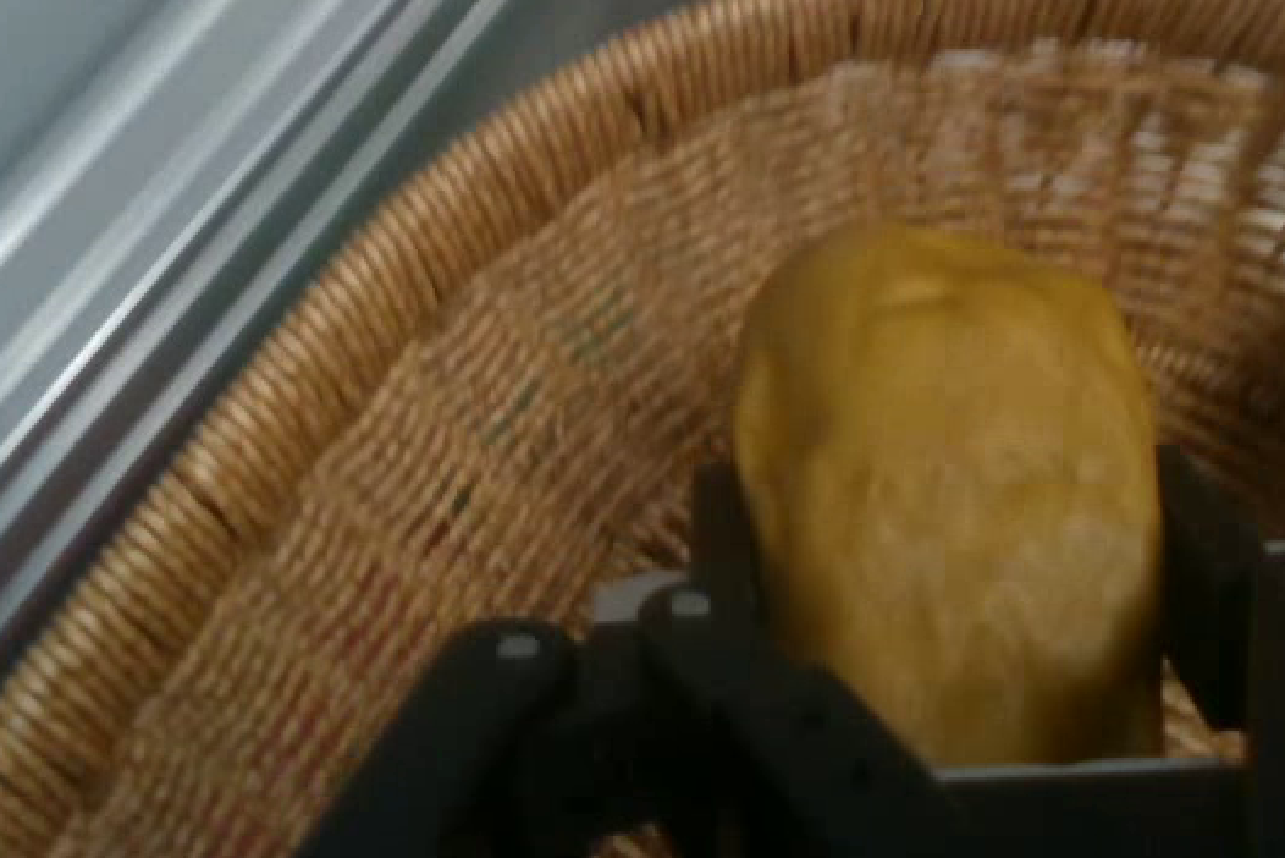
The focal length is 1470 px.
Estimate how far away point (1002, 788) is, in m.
0.111
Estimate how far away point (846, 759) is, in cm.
10.4
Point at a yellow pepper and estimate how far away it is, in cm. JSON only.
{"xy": [946, 424], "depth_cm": 15.9}
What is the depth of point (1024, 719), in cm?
14.6
